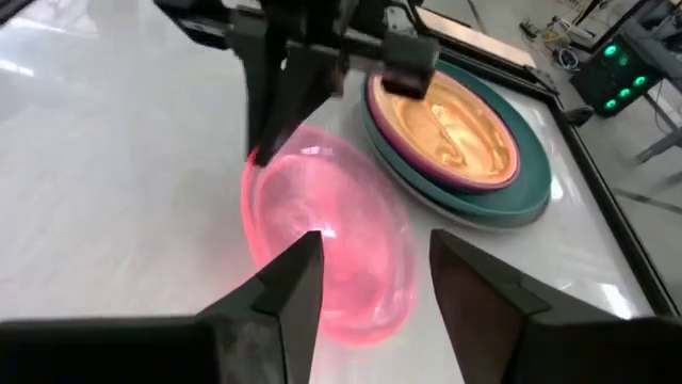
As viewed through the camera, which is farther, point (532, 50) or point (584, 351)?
point (532, 50)

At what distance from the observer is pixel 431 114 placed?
0.40 metres

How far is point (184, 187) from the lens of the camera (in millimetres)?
285

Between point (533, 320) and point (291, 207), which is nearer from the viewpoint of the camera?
point (533, 320)

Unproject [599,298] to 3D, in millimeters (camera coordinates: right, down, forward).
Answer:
(286, 117, 380)

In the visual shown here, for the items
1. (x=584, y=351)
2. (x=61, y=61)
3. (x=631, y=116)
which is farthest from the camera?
(x=631, y=116)

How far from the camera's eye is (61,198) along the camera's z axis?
0.24 m

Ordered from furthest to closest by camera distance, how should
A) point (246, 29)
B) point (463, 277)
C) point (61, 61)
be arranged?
point (61, 61) > point (246, 29) > point (463, 277)

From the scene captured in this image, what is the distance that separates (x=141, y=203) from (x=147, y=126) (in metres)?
0.08

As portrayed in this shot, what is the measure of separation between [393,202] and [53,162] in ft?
0.94

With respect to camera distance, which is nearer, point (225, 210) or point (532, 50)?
point (225, 210)

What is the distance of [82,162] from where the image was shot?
266 millimetres

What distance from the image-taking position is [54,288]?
21.4cm

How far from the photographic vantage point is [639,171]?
268.5 cm

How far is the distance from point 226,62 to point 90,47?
12.8cm

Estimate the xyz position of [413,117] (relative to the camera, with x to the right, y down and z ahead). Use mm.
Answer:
(80, -81, 379)

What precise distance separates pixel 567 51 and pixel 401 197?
4.10 meters

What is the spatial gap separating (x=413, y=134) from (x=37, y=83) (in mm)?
339

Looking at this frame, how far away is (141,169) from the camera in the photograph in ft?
0.92

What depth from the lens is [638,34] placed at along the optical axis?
2.98 meters

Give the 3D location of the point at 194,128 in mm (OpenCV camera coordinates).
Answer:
(-136, -59, 322)

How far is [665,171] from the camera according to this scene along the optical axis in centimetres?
284.6

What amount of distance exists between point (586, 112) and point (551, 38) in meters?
3.75
